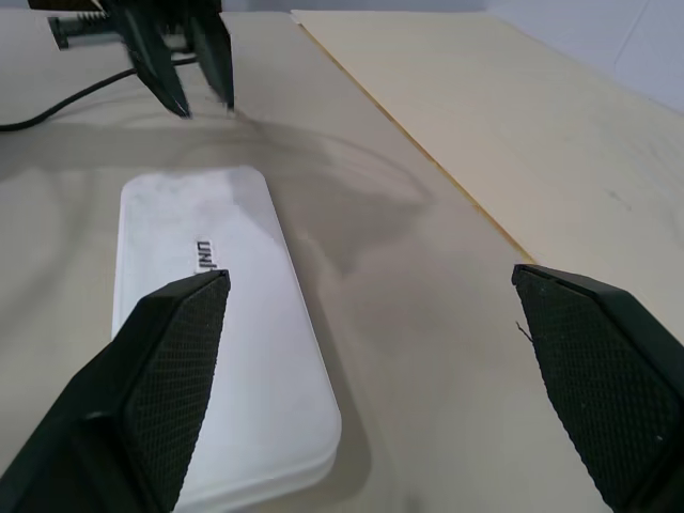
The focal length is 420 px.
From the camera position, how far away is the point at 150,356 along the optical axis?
0.206ft

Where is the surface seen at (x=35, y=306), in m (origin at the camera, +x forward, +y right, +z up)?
(0.217, -0.157, -0.026)

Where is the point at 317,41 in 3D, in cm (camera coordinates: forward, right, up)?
(58.1, -2.6, 29.9)

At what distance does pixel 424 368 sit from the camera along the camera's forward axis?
20.9cm

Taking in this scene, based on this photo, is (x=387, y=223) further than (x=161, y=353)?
Yes

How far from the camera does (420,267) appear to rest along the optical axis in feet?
0.875

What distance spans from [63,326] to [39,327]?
1.2 cm

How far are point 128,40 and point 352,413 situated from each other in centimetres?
20.5

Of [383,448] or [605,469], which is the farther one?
[383,448]

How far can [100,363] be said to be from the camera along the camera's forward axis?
61 mm

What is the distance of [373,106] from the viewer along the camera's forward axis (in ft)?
1.436

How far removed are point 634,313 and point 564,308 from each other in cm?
1.3

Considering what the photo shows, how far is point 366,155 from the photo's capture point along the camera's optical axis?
1.186ft

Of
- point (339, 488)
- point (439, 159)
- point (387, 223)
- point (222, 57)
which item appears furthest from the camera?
point (439, 159)

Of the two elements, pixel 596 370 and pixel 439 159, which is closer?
pixel 596 370

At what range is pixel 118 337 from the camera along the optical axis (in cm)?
6.6

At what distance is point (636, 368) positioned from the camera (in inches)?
2.47

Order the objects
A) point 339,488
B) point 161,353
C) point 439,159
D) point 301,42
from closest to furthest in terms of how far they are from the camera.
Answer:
point 161,353 < point 339,488 < point 439,159 < point 301,42

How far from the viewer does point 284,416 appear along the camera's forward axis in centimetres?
17.0

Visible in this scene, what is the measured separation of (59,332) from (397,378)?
0.168 meters

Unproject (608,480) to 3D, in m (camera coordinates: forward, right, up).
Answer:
(0.069, 0.045, -0.037)

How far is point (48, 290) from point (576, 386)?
9.78 inches

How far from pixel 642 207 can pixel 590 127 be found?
156mm
